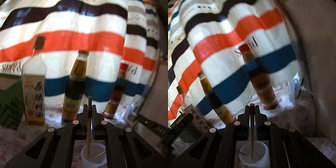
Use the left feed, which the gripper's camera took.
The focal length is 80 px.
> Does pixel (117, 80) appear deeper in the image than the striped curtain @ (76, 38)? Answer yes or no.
yes
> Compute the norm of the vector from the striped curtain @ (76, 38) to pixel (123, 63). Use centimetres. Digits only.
21.1
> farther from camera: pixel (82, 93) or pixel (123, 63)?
pixel (123, 63)
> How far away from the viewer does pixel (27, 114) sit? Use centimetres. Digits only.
17.5
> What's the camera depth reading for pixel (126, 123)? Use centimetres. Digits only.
32.0
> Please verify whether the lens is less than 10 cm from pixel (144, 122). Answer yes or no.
no
